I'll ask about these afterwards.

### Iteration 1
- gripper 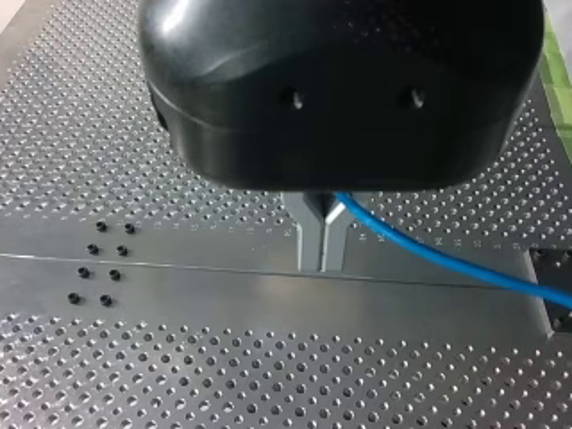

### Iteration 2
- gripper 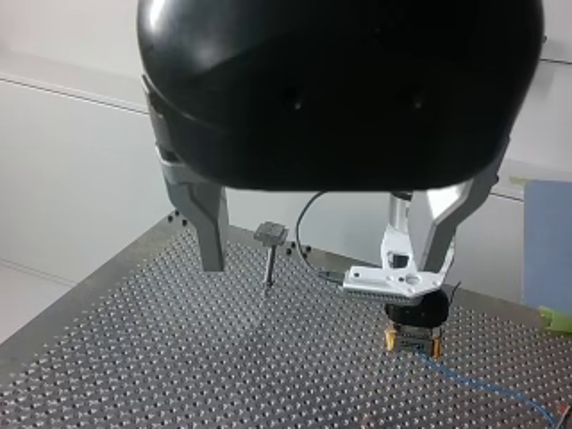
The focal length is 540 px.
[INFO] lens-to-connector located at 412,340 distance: 66.0 cm
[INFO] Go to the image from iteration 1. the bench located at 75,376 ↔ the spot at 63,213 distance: 19.7 cm
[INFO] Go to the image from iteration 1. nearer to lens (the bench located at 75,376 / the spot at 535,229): the bench located at 75,376
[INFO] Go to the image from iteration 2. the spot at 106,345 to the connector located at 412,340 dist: 38.9 cm
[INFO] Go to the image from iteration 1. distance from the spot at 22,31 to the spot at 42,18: 4.2 cm
